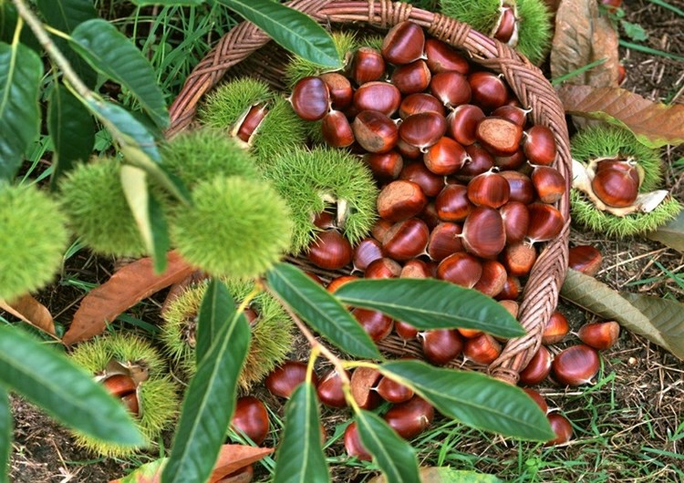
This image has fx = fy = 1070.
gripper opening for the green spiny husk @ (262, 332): 0.08 meters
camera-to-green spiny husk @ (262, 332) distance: 0.67 meters
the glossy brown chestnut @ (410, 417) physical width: 0.03 meters
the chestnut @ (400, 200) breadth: 0.03 meters
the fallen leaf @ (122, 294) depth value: 0.66 meters
